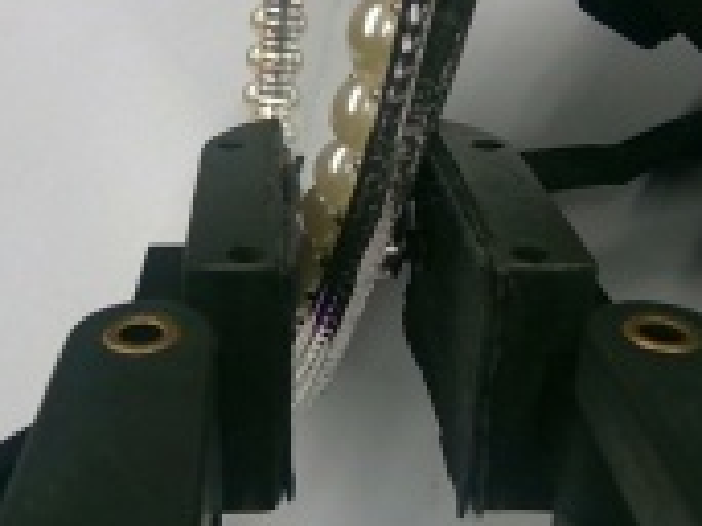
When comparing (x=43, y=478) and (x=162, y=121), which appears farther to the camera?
(x=162, y=121)

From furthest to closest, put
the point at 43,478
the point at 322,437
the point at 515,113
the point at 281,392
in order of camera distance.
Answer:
the point at 515,113, the point at 322,437, the point at 281,392, the point at 43,478

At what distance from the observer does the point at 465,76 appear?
0.715 ft

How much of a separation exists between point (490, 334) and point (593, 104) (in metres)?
0.135

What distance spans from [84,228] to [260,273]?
0.505 feet

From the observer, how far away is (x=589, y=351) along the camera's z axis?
77mm

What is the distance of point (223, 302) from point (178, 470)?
0.077ft

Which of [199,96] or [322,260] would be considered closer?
[322,260]

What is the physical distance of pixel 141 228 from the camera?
218 mm

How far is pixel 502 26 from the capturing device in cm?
22.3

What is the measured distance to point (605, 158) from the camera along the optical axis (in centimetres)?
19.4

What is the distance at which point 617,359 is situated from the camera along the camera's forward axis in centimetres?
7.4

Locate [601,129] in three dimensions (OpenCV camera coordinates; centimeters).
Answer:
(5.5, -3.0, 20.0)

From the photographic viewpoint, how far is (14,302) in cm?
21.6

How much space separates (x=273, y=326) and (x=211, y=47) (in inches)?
7.06

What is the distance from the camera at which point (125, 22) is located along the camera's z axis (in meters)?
0.263

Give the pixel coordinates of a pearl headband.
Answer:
(371, 10)

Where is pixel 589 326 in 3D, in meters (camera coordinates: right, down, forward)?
(0.020, 0.005, 0.078)
